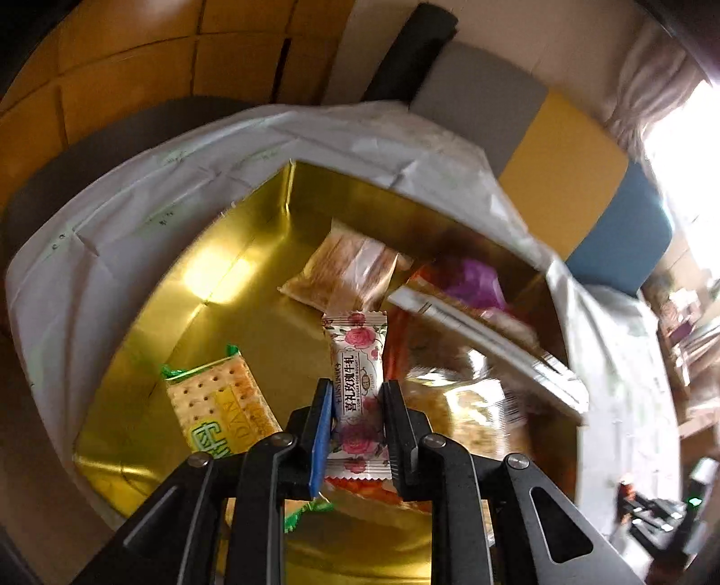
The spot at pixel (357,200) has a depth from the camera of 233 millimetres.
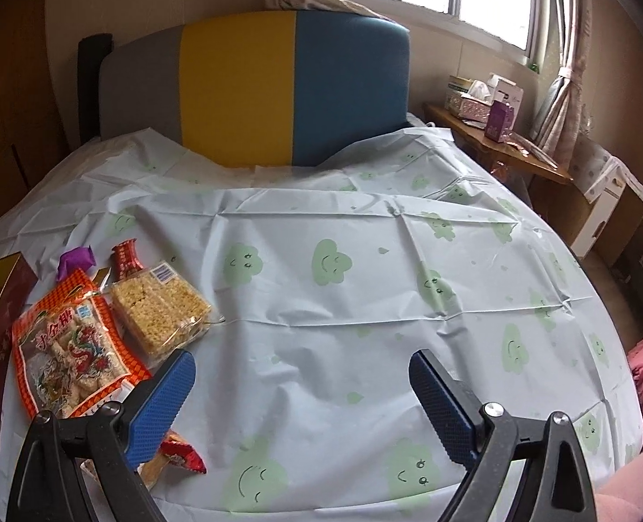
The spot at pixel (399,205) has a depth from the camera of 395 millimetres.
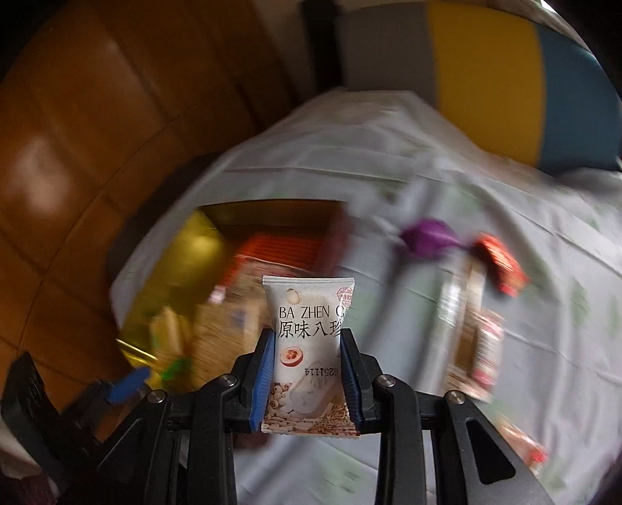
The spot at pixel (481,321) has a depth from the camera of 169 millimetres.
